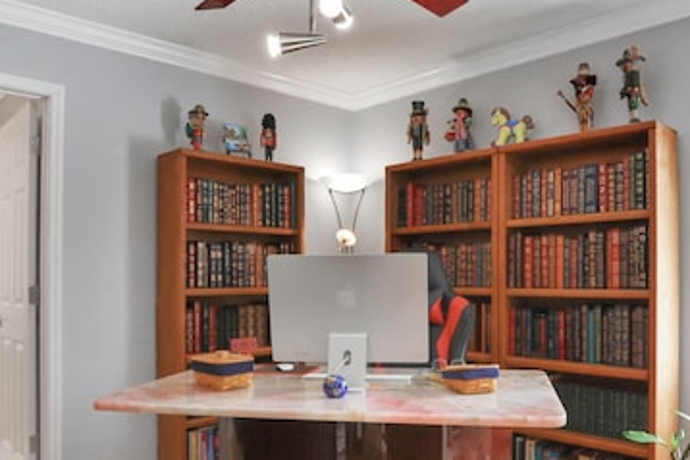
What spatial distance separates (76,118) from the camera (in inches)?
139

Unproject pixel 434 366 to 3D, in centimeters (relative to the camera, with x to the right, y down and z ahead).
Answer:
(40, 60, 266)

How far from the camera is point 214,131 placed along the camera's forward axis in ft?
13.5

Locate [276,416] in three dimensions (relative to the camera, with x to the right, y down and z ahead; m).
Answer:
(-0.20, 0.55, 1.81)

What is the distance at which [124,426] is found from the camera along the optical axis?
3.57 m

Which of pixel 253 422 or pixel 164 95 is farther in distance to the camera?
pixel 164 95

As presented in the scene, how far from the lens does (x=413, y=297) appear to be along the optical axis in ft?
6.97

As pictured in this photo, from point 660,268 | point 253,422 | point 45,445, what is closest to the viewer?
point 253,422

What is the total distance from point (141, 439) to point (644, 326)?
2.83 m

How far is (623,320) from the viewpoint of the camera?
2914mm

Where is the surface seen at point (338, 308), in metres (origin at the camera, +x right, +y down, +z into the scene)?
(-0.02, 0.28, 2.18)

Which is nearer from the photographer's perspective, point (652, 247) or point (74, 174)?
point (652, 247)

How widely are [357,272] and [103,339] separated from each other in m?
2.01

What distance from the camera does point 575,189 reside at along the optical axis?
3.15 m

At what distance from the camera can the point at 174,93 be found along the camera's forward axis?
12.9 feet

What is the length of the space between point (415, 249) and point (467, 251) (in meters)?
0.45

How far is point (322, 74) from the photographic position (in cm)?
429

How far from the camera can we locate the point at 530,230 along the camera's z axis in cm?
349

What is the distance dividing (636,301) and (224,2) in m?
2.33

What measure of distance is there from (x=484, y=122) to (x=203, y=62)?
179 centimetres

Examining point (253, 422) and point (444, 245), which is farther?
point (444, 245)

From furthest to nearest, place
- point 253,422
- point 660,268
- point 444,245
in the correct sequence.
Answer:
1. point 444,245
2. point 660,268
3. point 253,422

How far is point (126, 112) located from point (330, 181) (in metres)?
1.31
